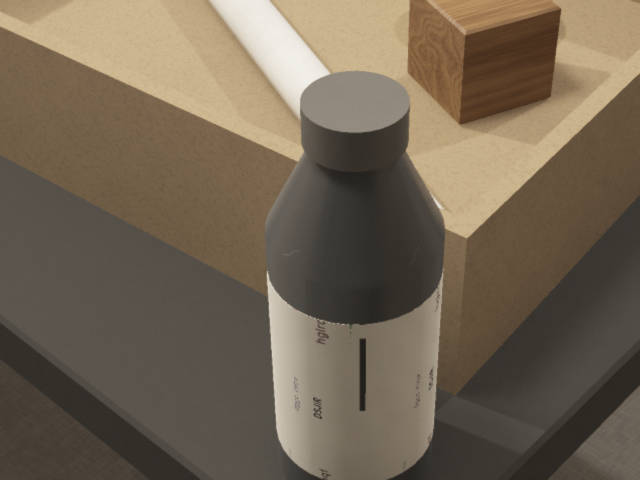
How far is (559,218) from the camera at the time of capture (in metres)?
0.463

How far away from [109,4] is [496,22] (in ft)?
0.749

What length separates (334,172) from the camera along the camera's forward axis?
0.335 meters

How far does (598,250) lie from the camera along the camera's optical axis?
507 millimetres

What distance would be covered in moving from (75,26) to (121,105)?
0.182 meters

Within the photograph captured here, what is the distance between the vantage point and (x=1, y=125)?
550mm

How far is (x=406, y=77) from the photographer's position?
0.603m

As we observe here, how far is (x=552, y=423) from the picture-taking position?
43.6 centimetres

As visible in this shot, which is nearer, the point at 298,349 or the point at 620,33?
the point at 298,349

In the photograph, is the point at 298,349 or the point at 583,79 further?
the point at 583,79

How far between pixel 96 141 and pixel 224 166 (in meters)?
0.075

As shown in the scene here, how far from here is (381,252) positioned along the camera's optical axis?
0.341m

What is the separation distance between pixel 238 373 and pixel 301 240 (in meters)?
0.126

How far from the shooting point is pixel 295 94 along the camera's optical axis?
1.834ft

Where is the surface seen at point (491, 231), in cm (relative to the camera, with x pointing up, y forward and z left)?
(0.3, 41.3, -5.8)

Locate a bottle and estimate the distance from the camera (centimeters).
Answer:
(355,289), 34.3 centimeters

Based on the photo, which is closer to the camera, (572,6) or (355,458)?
(355,458)

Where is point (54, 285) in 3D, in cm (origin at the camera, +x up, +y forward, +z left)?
(-1.8, 49.7, 10.7)
